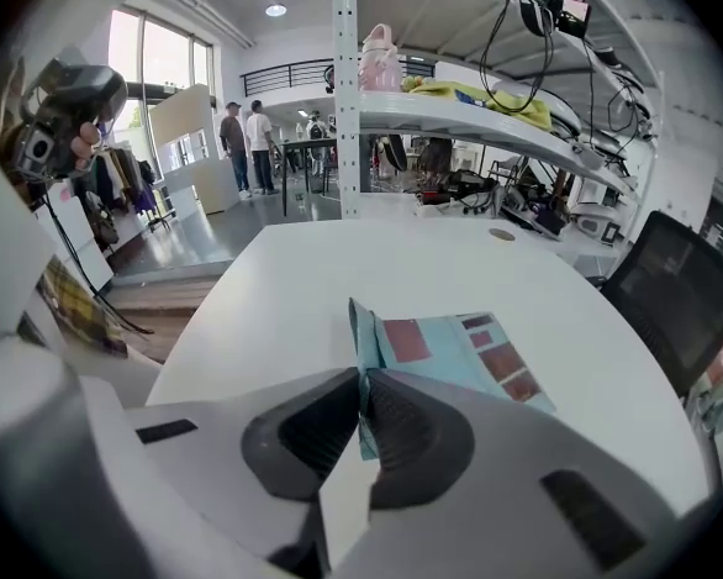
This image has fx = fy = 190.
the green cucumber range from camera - Not in view.
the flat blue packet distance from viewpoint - 5 inches.
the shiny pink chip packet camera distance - Shiny pink chip packet not visible.
